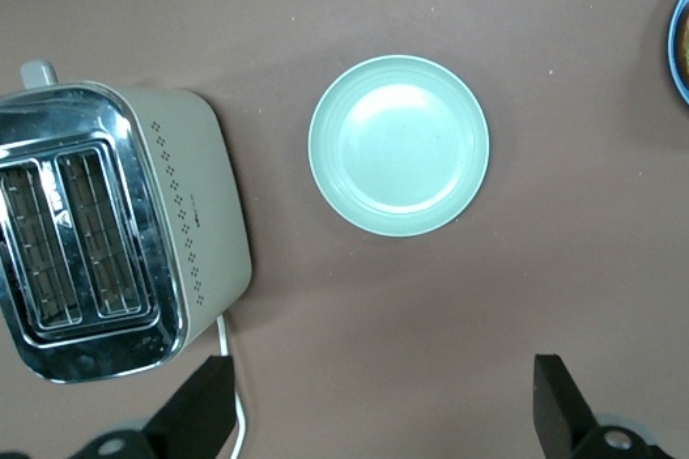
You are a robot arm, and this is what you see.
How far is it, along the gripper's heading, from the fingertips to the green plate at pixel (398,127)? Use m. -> 0.415 m
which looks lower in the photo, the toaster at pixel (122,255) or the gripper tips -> the gripper tips
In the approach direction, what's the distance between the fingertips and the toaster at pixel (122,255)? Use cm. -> 26.5 cm
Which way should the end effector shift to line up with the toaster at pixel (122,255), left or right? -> left
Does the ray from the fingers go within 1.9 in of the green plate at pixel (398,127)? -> nope
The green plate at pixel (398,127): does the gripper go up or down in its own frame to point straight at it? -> up
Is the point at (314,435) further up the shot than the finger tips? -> nope
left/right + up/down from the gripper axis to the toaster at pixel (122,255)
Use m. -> left by 0.244 m / down by 0.032 m
